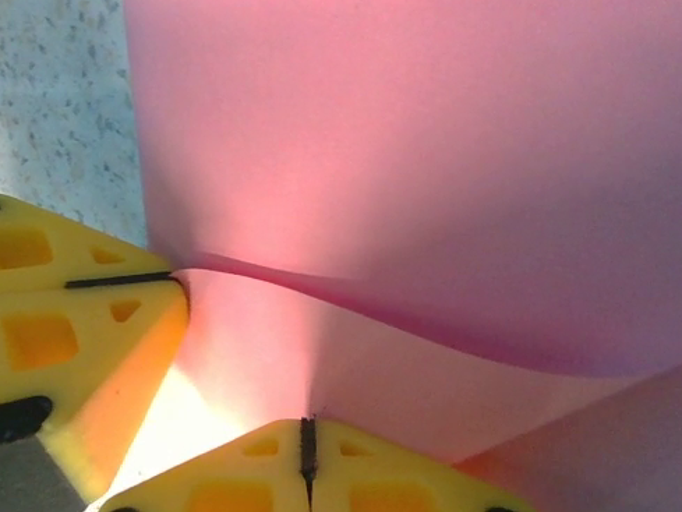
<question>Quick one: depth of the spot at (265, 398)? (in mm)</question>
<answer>roughly 101 mm</answer>
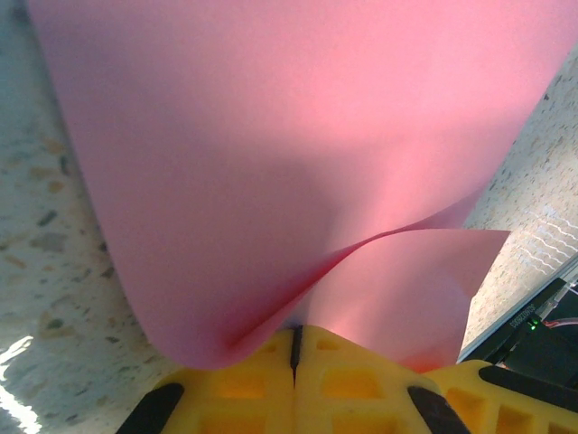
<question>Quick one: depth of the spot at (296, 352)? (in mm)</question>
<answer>roughly 74 mm</answer>
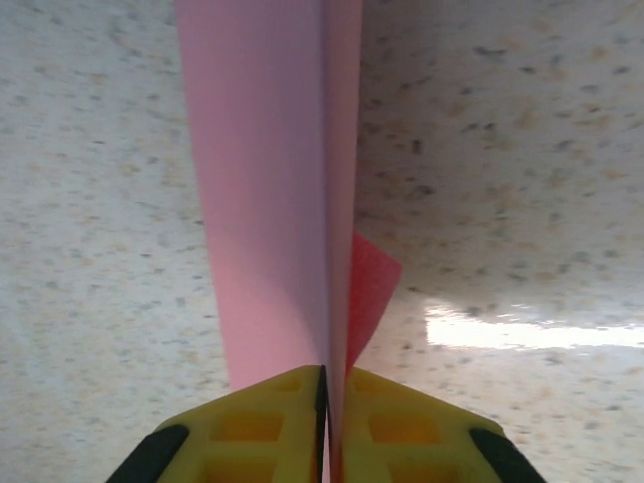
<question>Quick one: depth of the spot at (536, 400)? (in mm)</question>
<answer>roughly 111 mm</answer>
